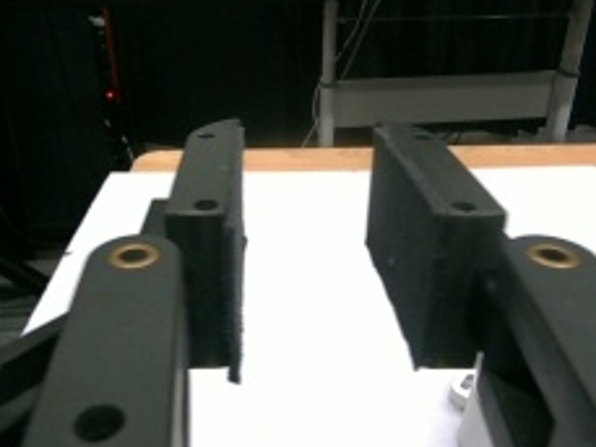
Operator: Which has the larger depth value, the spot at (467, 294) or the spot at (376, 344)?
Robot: the spot at (376, 344)
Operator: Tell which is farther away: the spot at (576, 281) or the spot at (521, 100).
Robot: the spot at (521, 100)
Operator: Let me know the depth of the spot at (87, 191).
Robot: approx. 1465 millimeters
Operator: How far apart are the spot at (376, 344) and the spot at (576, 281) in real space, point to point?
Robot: approx. 216 millimeters
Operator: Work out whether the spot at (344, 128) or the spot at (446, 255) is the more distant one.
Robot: the spot at (344, 128)
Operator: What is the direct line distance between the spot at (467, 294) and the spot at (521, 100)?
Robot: approx. 1916 millimeters
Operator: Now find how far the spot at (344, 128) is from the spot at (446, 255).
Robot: approx. 1826 millimeters
